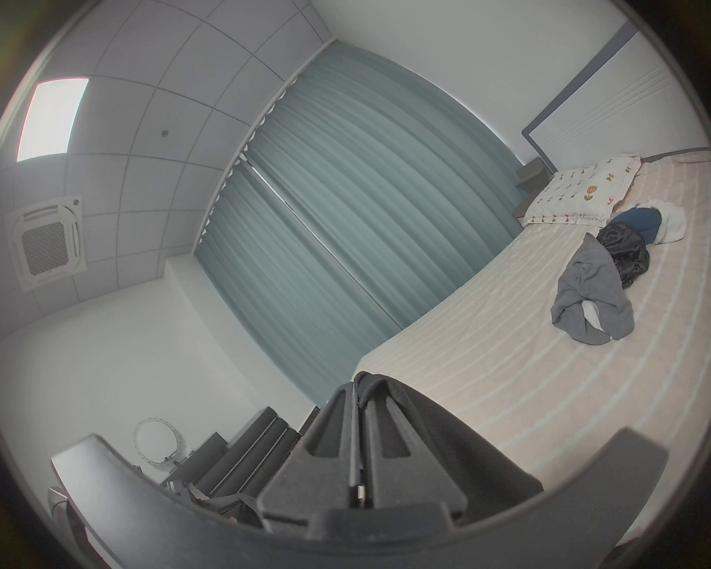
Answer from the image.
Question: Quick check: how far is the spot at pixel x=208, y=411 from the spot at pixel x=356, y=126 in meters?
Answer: 3.23 meters

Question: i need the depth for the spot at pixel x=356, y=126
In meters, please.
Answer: 1.35 meters

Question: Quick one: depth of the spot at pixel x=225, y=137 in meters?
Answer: 1.45 meters

